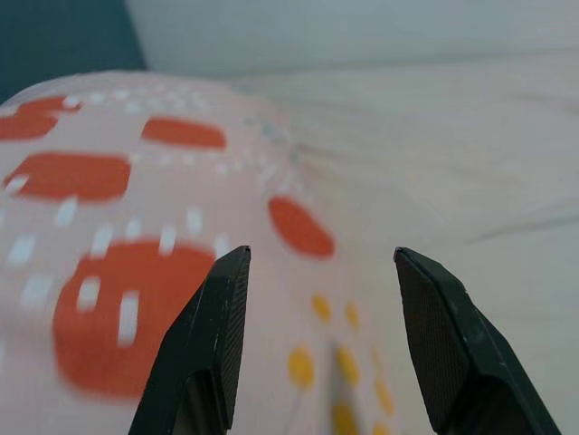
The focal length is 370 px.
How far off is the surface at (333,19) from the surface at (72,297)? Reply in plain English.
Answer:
Straight-line distance, the surface at (72,297) to the surface at (333,19): 89.0 cm.
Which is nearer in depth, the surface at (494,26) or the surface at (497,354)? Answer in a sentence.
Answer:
Between the surface at (497,354) and the surface at (494,26), the nearer to the camera turns out to be the surface at (497,354).
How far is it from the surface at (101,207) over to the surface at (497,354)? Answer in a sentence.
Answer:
The distance separating the surface at (101,207) and the surface at (497,354) is roughly 15.4 cm.
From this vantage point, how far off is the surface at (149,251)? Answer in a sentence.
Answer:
In camera coordinates, the surface at (149,251) has a depth of 14.3 cm.
